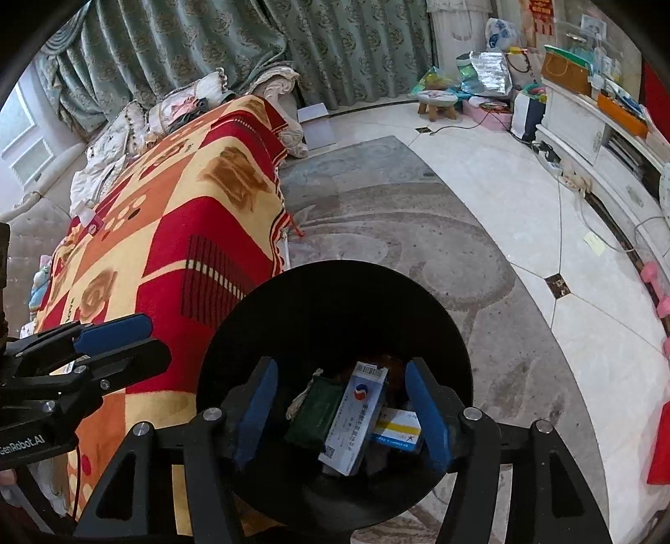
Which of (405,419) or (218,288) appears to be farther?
(218,288)

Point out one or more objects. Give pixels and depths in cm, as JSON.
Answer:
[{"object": "grey rug", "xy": [398, 234], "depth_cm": 84.0}, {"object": "yellow-and-blue box", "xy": [398, 427], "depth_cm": 22.6}, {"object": "green biscuit packet", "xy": [316, 412], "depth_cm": 26.7}, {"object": "white medicine box", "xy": [354, 418], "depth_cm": 24.1}, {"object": "black round bin", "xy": [335, 301], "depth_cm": 23.8}]

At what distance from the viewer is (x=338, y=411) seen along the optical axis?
0.26m

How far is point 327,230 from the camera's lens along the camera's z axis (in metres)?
0.93

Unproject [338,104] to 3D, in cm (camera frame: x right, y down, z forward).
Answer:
(2.5, -135.4, 176.7)

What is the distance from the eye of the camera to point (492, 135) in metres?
1.17

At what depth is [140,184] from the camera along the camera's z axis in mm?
515

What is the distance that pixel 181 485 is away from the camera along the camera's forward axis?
116 millimetres

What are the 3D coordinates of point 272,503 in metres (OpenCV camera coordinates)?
(-0.045, 0.161, 0.124)

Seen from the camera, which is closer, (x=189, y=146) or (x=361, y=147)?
(x=189, y=146)

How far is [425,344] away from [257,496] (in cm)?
17.8

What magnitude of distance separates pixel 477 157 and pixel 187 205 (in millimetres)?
1247

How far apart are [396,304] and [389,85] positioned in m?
2.16

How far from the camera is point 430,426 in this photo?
7.4 cm

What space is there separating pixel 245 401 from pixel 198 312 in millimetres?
183

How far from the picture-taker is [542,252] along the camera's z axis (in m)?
0.68

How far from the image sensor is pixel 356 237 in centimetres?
87.1

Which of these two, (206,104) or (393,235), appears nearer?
(393,235)
